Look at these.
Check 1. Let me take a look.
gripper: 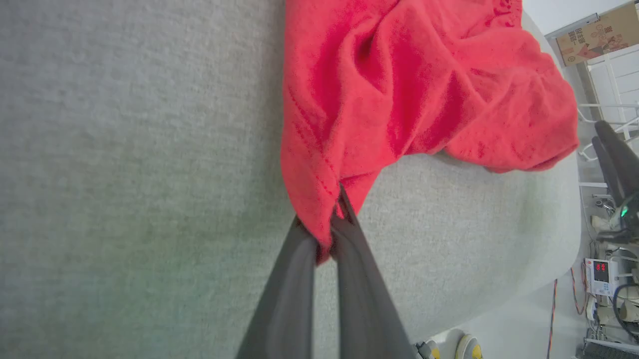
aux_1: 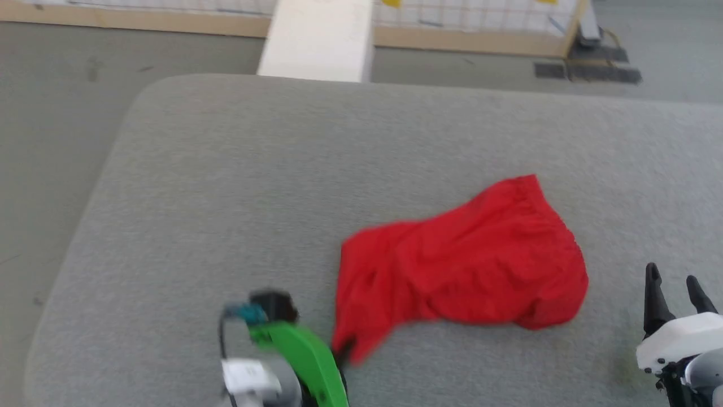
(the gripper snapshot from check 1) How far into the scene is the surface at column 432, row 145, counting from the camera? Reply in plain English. Somewhere near 19.8 cm.
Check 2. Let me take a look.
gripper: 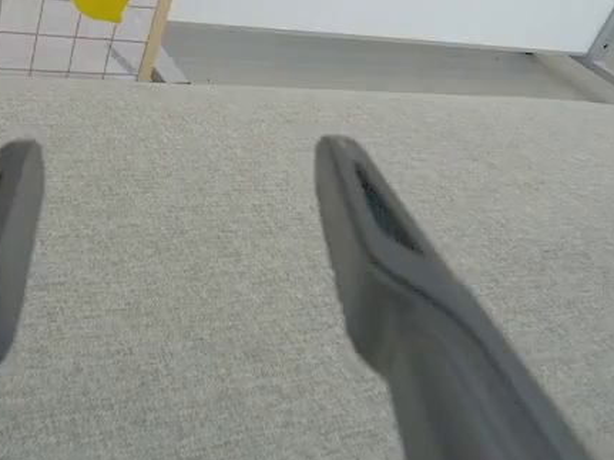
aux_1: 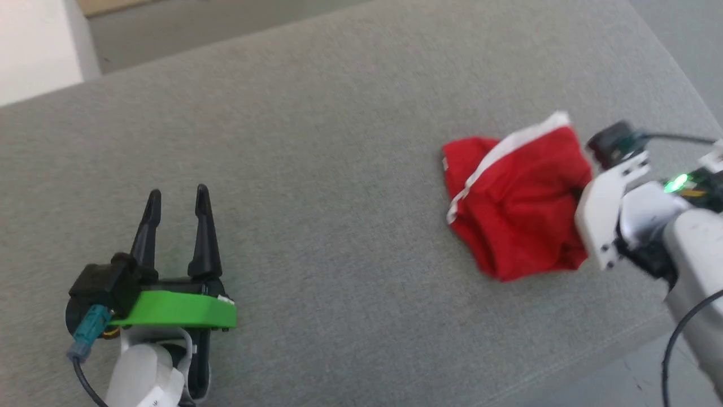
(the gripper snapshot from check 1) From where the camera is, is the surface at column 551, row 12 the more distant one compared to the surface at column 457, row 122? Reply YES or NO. YES
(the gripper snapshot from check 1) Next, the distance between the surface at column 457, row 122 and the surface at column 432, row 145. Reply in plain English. 2.5 cm
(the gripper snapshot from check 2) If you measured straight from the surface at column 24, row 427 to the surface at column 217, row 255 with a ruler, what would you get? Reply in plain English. Roughly 9.2 cm.
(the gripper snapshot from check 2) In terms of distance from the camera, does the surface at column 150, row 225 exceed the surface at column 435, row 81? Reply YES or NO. NO
